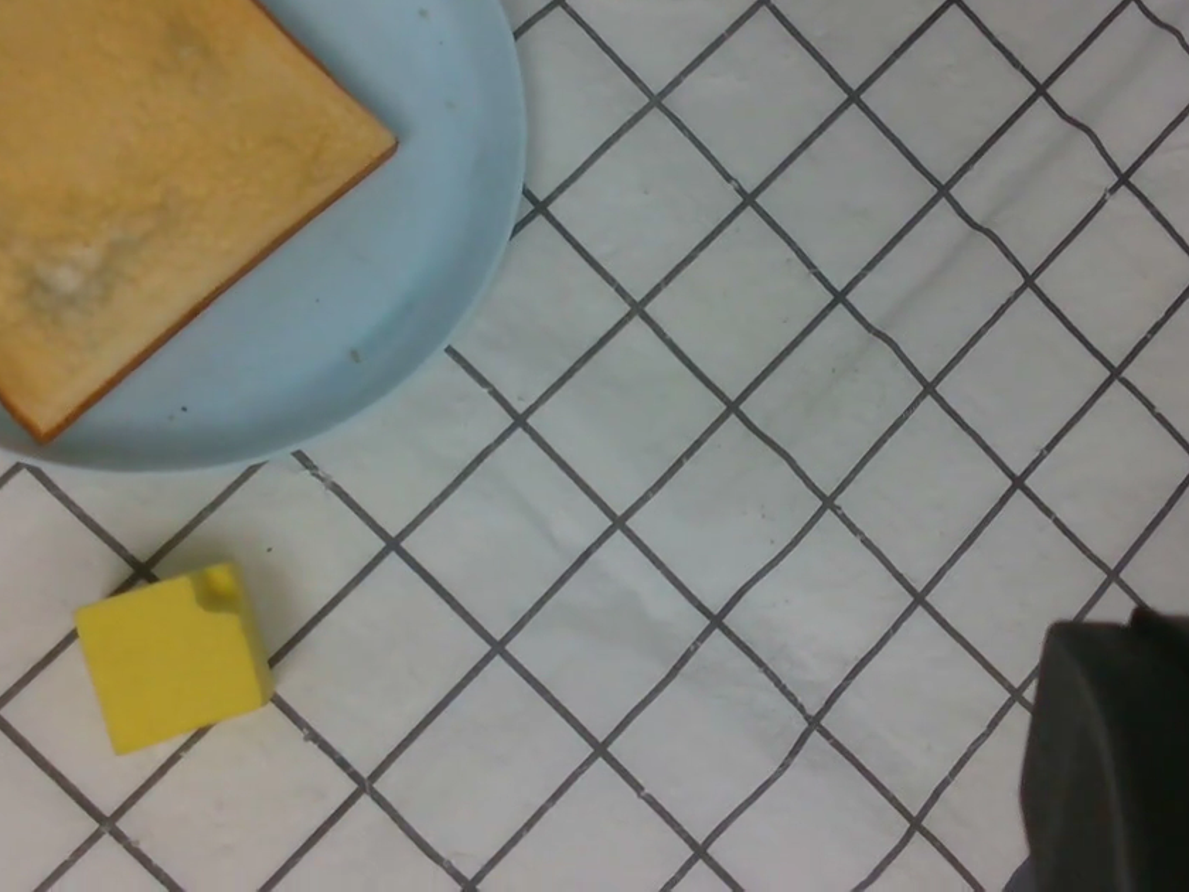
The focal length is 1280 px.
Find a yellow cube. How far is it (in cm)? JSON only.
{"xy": [170, 656], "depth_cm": 29.6}
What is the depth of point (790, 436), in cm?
37.1
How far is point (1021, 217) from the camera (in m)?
0.40
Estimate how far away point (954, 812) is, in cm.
36.8
